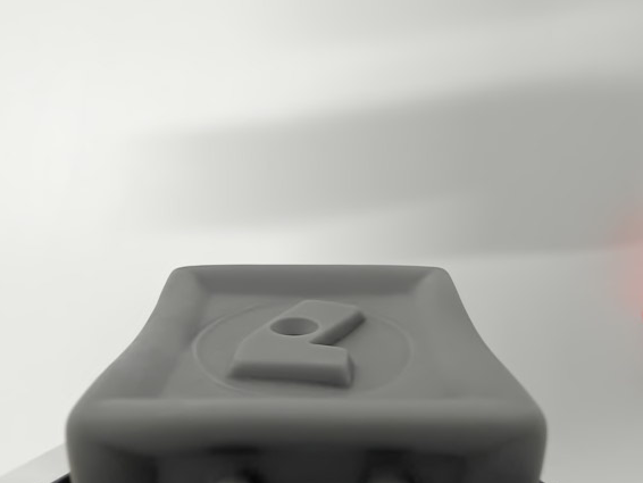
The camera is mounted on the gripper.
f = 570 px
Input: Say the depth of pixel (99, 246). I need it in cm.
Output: Approximately 25 cm.
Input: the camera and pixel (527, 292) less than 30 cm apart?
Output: yep
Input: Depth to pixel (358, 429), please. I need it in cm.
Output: Estimated at 7 cm.
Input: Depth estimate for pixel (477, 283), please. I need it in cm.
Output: That's 26 cm.
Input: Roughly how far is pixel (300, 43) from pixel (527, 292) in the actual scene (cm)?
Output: It's about 14 cm.
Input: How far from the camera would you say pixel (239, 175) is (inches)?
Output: I'd estimate 10 in.
